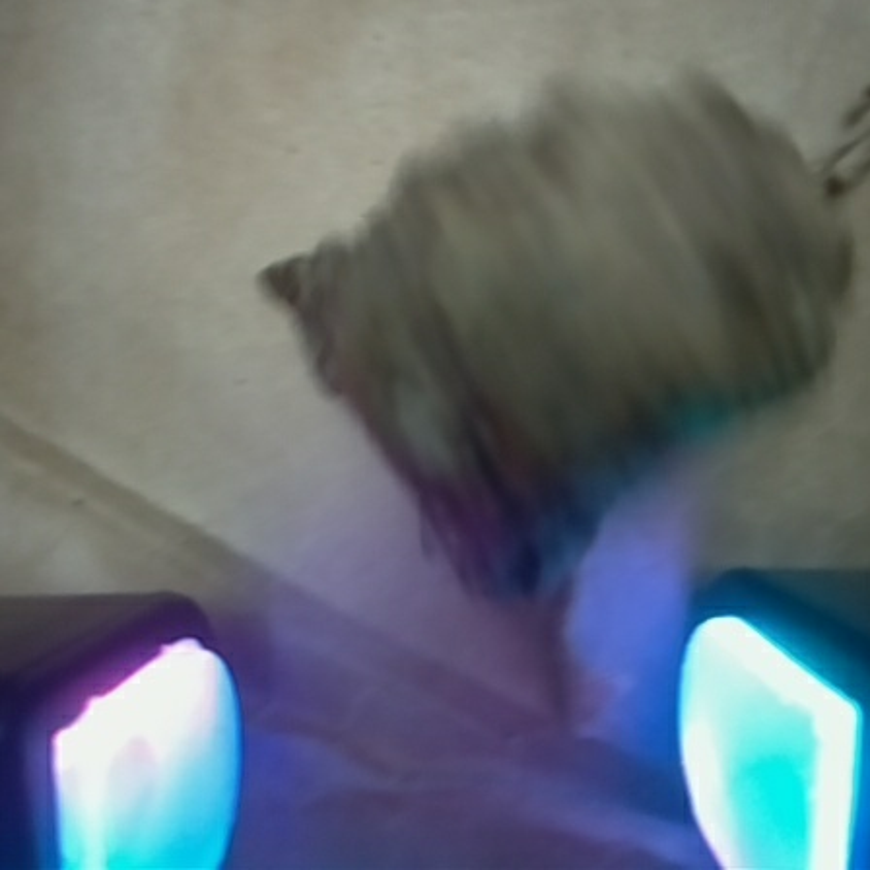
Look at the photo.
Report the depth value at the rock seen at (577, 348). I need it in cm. 6.4 cm
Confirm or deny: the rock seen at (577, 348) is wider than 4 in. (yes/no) No
